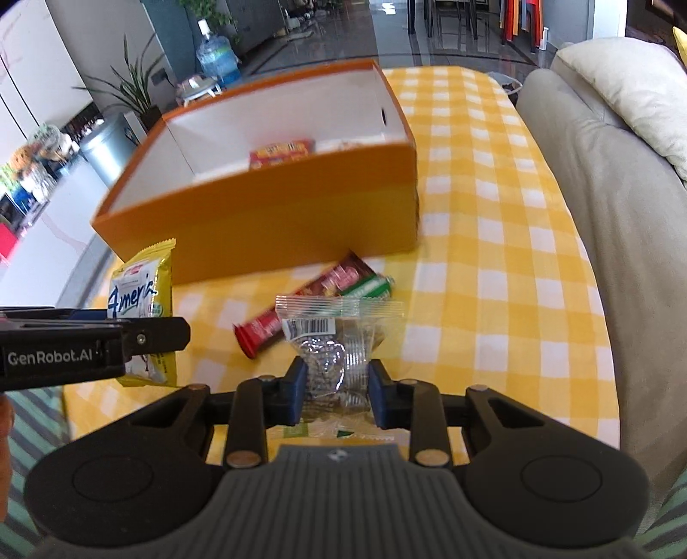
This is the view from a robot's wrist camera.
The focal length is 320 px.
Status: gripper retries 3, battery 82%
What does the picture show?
A black gripper holds a clear plastic packet over a table with a yellow and white checked cloth, with other packets and an open cardboard box on it, as another gripper at the left holds a yellow packet.
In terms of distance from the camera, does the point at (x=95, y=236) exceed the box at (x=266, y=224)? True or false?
True.
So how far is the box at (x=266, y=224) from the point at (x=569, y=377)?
A string stretched from the box at (x=266, y=224) to the point at (x=569, y=377) would measure 268 millimeters.
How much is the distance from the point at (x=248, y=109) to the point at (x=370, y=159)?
Measured in 3D, the distance from the point at (x=248, y=109) to the point at (x=370, y=159) is 250 millimeters.
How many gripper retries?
3 retries
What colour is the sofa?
The sofa is greyish beige.
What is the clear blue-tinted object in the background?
It is a large water bottle.
